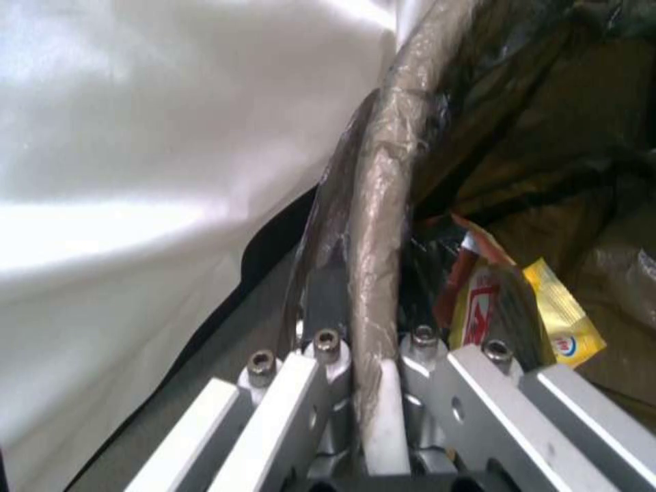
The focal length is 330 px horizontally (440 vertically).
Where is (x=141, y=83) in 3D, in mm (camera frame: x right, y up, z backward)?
(-84, 56, -149)

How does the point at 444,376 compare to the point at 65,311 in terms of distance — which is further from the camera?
the point at 65,311

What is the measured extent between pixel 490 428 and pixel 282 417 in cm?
4.7

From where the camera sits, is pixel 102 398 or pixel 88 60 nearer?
pixel 88 60

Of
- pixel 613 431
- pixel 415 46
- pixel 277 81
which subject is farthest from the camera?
pixel 277 81

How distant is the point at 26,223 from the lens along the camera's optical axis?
13.0 cm

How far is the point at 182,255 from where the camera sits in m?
0.19

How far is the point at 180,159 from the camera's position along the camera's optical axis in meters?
0.17

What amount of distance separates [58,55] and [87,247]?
0.193 ft

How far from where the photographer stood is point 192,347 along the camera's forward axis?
272 mm

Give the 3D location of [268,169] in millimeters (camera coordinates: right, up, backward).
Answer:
(-37, 38, -214)

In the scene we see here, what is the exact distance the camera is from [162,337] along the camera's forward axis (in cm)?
21.9

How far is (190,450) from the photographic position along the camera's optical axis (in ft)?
0.24

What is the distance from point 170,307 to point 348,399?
0.490ft

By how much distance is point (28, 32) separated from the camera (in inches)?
4.73

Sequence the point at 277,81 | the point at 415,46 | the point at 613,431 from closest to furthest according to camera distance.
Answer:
the point at 613,431, the point at 415,46, the point at 277,81

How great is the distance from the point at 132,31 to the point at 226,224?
8.7cm

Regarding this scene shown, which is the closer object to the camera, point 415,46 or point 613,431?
point 613,431

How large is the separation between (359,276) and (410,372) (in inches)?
1.02

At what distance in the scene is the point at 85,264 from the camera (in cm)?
14.6

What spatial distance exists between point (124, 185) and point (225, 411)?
0.370ft

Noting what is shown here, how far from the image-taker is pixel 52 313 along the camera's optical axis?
0.14 meters

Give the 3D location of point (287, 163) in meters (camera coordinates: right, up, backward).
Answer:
(-0.027, 0.042, -0.223)
